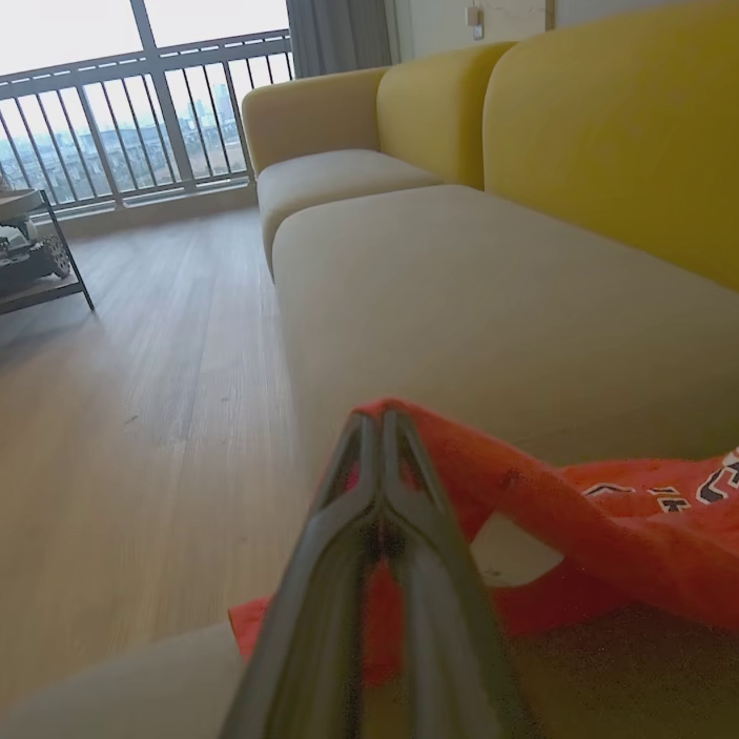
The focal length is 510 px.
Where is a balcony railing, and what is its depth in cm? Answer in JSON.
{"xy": [111, 130], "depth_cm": 294.0}
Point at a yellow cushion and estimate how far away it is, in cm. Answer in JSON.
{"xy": [430, 94], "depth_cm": 161.4}
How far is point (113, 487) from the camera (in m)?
0.995
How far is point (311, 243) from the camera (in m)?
1.034
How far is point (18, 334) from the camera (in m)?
1.775
